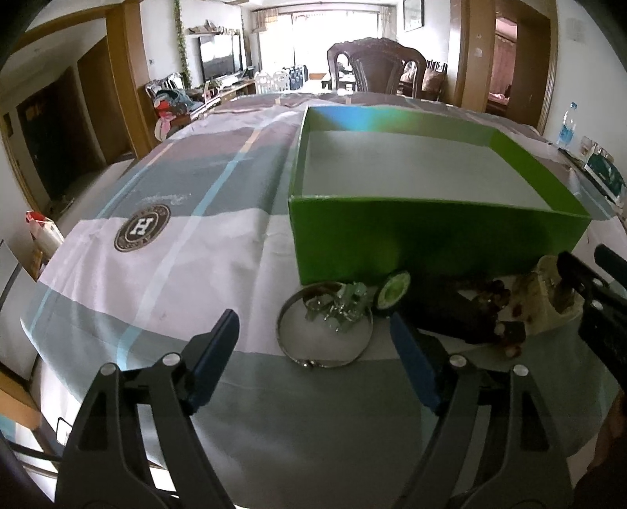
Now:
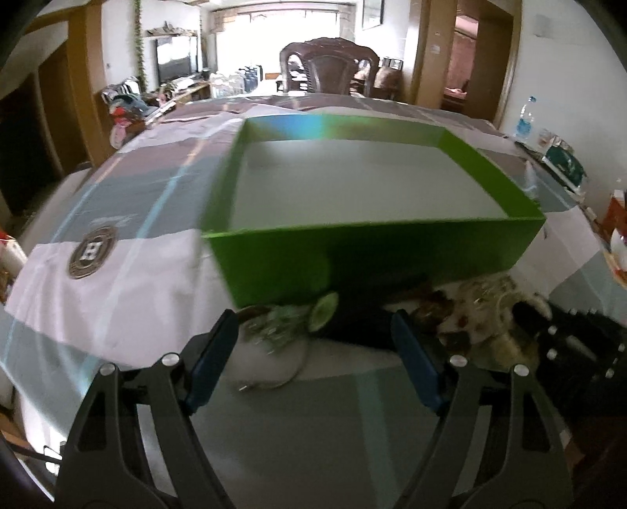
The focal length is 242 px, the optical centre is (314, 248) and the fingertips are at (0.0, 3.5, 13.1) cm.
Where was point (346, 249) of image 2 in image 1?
[414, 229]
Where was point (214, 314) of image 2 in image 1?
[278, 289]
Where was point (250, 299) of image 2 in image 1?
[317, 276]
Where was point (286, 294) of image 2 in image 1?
[356, 272]
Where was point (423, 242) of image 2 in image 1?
[483, 229]
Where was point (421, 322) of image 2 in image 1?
[483, 307]
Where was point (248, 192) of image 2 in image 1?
[311, 177]
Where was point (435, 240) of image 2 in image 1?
[493, 228]
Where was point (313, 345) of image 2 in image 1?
[379, 325]
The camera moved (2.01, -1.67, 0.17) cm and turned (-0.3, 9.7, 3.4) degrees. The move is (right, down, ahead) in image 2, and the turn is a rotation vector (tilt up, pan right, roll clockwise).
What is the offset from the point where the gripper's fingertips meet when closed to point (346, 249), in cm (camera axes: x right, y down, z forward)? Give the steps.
In image 1: (414, 229)
Lens distortion: too large to triangulate
Depth by eye ≈ 13.0 cm
Right of the camera = (x − centre x) × depth / focal length = (346 − 314) × 13.0 / 242 = 1.7 cm
Down from the camera = (y − centre y) × depth / focal length = (249 − 248) × 13.0 / 242 = 0.1 cm
From the fingertips = (right, down, depth) − fingertips = (1.7, 0.1, 13.0) − (0.0, 3.5, 13.1) = (1.7, -3.4, -0.1) cm
Would the fingertips close on that exact spot? no
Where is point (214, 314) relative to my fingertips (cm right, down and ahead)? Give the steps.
In image 1: (278, 289)
Lens distortion: too large to triangulate
Depth by eye ≈ 15.9 cm
Right of the camera ≈ -7.2 cm
Down from the camera ≈ 4.8 cm
From the fingertips = (right, down, depth) − fingertips = (-7.2, 4.8, 15.9) − (0.0, 3.5, 13.1) = (-7.2, 1.3, 2.8) cm
Would the fingertips close on that exact spot? no
